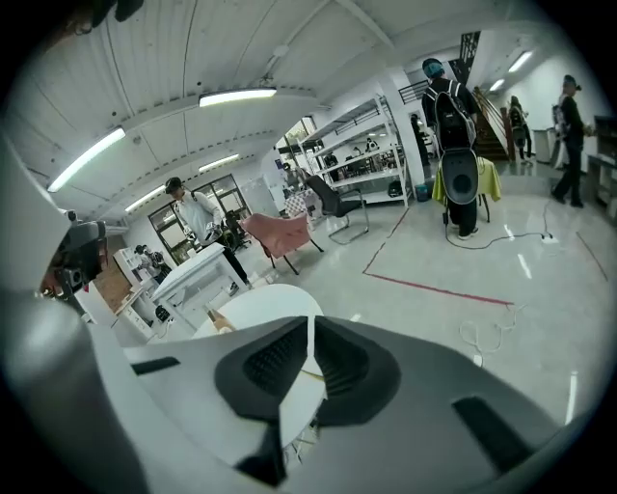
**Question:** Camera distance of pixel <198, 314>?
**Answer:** Its depth is about 162.3cm.

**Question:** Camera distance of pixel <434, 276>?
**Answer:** Its depth is about 86.6cm.

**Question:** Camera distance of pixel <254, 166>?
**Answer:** Its depth is about 471.6cm.

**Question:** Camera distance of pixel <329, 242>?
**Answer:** Its depth is about 206.9cm.

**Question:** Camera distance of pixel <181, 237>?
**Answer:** Its depth is about 392.6cm.

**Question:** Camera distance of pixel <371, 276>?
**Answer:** Its depth is about 118.2cm.

